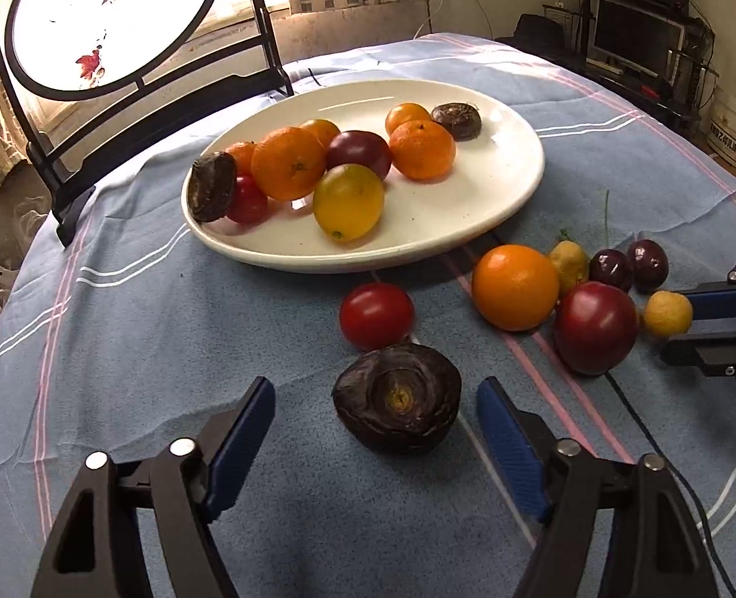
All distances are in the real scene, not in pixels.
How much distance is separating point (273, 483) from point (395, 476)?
48 mm

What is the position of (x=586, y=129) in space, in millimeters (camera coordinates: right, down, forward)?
(229, -178, 251)

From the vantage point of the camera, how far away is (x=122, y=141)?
29.4 cm

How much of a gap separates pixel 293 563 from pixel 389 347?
0.093 meters

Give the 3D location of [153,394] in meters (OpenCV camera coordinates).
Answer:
(-0.111, 0.049, 0.137)

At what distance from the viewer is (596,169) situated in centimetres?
20.9

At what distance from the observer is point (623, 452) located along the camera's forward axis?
3.66 inches

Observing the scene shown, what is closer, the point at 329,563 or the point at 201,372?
the point at 329,563

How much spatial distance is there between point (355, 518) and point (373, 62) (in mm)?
593

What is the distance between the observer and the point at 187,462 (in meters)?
0.065

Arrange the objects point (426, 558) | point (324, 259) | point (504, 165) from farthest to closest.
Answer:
point (504, 165), point (324, 259), point (426, 558)

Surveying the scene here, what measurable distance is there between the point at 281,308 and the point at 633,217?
243 millimetres

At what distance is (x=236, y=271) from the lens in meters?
0.181

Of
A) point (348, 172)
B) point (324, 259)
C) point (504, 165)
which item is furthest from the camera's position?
point (504, 165)

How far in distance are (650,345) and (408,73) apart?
445 mm

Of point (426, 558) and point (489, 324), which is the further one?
point (489, 324)

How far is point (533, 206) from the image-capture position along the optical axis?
0.182 metres

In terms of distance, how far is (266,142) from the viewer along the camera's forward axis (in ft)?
0.540

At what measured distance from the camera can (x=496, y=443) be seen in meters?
0.091

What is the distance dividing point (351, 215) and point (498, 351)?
0.309 feet

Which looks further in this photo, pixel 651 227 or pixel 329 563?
pixel 651 227

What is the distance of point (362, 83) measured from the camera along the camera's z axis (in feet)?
0.910

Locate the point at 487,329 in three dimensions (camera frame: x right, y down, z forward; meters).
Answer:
(0.054, 0.014, 0.141)
